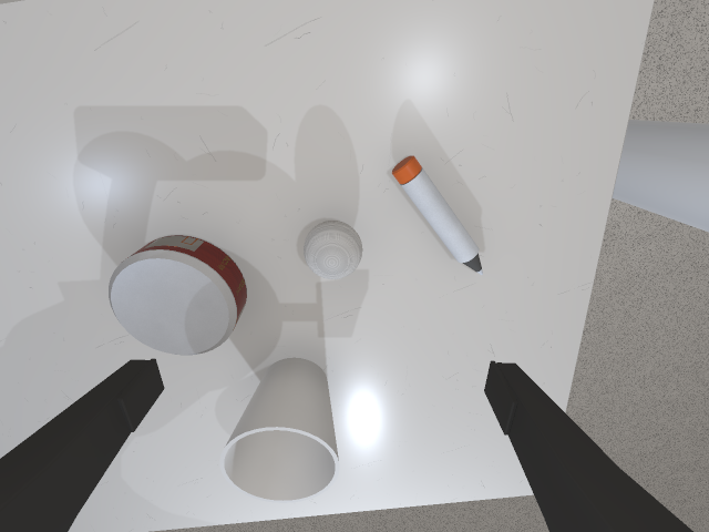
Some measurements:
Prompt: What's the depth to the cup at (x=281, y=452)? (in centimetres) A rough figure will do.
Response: 28

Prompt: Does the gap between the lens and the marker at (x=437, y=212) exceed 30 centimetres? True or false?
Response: false

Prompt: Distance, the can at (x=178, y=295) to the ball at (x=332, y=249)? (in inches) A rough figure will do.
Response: 4

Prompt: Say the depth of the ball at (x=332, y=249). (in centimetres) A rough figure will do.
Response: 21

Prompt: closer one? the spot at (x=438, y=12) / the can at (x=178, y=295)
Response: spot at (x=438, y=12)

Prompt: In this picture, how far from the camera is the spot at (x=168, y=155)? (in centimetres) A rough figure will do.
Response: 22

